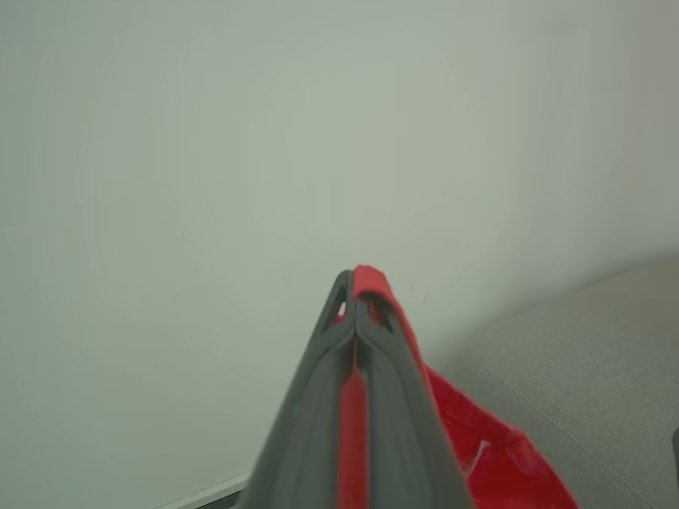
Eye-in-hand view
**Question:** distance camera point (303, 39)
(a) 439 millimetres
(b) 882 millimetres
(c) 218 millimetres
**Answer:** (a)

**Question:** In this image, which is closer: point (627, 457) or point (552, 115)?
(a) point (552, 115)
(b) point (627, 457)
**Answer:** (b)

**Question:** Order point (432, 124) and point (608, 44) by distance to the camera: which is closest?
(a) point (608, 44)
(b) point (432, 124)
**Answer:** (b)

**Question:** Compute the depth of point (193, 131) in camera coordinates.
(a) 695 millimetres
(b) 1136 millimetres
(c) 425 millimetres
**Answer:** (c)

**Question:** Camera distance of point (438, 221)?
(a) 645 millimetres
(b) 156 millimetres
(c) 317 millimetres
(d) 76 millimetres
**Answer:** (a)

